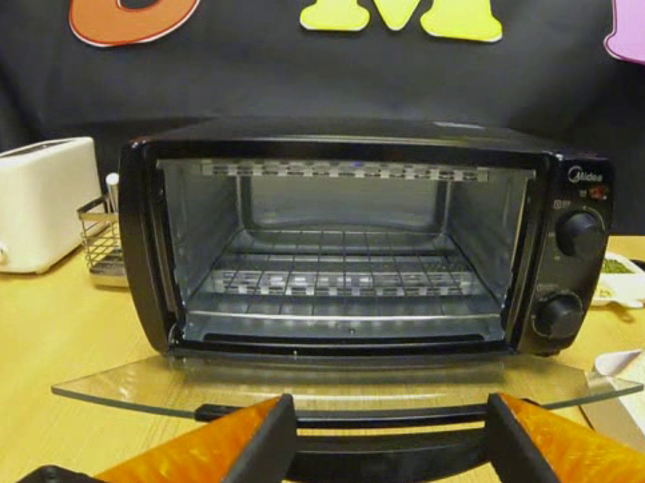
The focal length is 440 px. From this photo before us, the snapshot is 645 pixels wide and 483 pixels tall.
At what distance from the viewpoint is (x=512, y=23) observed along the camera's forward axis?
58.5cm

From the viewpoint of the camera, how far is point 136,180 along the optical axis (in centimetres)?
25.1

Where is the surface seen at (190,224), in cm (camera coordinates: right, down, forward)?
(-10.4, -1.4, 32.4)

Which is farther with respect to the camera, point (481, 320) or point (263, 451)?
point (481, 320)

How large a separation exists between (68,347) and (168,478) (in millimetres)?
301

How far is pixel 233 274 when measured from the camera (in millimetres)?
393

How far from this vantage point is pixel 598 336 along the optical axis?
1.076ft

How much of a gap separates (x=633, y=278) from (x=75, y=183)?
741 millimetres

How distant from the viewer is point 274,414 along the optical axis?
13.6 cm

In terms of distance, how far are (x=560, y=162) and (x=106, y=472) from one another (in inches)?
10.93

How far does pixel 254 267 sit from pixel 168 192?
152mm

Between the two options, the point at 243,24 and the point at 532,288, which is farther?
the point at 243,24

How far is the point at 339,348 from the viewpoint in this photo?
0.30 m

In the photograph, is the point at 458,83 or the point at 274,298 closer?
the point at 274,298

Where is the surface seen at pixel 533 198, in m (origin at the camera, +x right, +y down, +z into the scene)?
(0.132, -0.031, 0.244)

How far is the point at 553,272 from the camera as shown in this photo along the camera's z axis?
0.839 feet

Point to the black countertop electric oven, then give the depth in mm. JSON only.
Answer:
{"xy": [363, 238], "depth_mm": 489}

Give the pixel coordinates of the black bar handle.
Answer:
(377, 416)

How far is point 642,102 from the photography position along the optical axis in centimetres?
60.3
